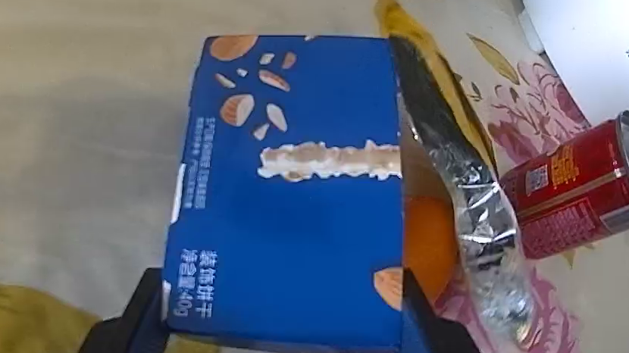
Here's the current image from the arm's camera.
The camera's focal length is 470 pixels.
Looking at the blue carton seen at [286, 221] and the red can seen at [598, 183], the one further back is the red can.
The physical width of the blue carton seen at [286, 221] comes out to 2.2 inches.
